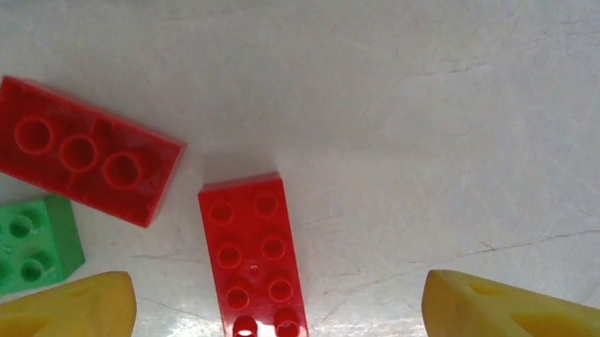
Operator: Which way along the image's horizontal axis does the green brick at column 16, row 248 need to go to meet the red brick at column 253, row 261? Reply with left or right.
Robot: Right.
Operator: Suppose the gripper extends 3 centimetres forward. Do the fingertips end up beyond the point level with the red brick at column 253, row 261?
Robot: No.
